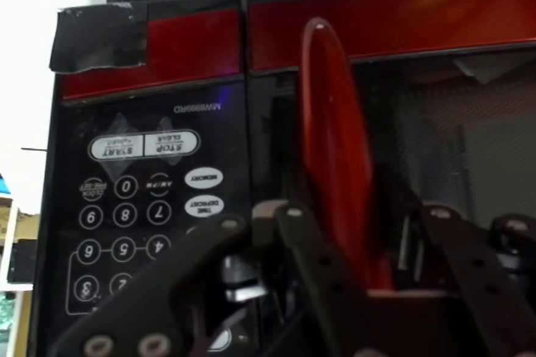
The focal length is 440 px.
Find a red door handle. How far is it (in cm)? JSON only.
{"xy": [333, 120], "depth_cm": 17.0}
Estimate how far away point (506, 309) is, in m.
0.081
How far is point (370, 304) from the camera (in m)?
0.084
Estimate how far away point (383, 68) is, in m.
0.219
